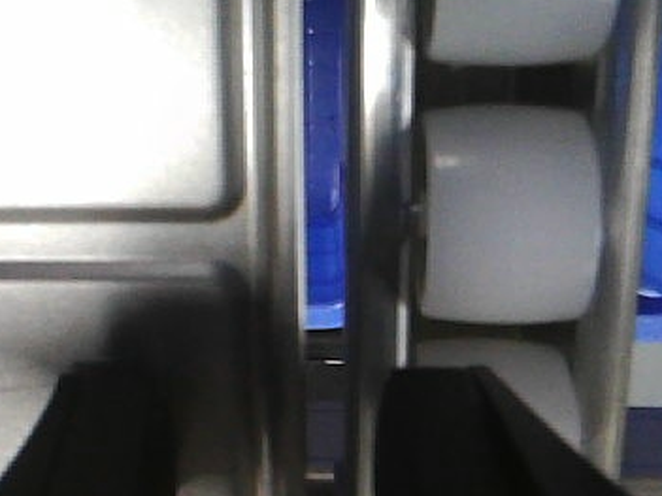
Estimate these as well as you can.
The point at <34, 65> to the point at <397, 82>, how far? Measure in cm.
Around 4.4 centimetres
Can you tell how far the point at <34, 65> is from the camera? Measure in cm.
Around 10.8 centimetres
Camera-to-point at <446, 436> range? Measure in cm.
Around 9.6 centimetres
Has the point at <640, 72> got more than 5 centimetres of space between it and the camera? True or false?
True
How far is the point at <525, 127> located from the point at <489, 278>? Measure in cm.
Around 1.9 centimetres
What's the range from the camera to the point at <397, 82>? Measure in cm.
Around 11.5 centimetres
Could you tell me how far apart the point at <70, 114> and the point at <640, 72> really are? Measure in cm.
Around 6.9 centimetres
Is the point at <70, 114> more distant from the camera than 5 centimetres? True or false?
True
